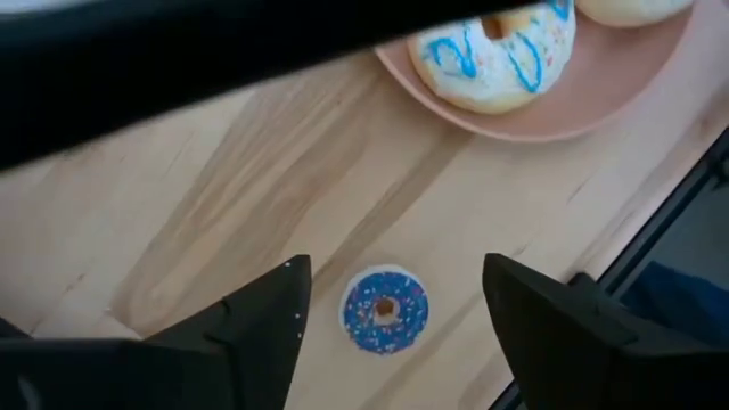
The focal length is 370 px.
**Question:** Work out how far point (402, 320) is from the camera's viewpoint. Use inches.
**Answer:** 7.9 inches

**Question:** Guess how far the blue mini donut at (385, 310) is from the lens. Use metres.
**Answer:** 0.200 metres

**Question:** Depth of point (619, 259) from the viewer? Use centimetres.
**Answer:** 23.8 centimetres

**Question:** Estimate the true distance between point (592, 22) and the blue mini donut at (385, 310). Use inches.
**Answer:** 7.8 inches

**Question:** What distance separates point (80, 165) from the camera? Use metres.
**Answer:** 0.184 metres

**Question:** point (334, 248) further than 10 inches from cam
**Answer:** No

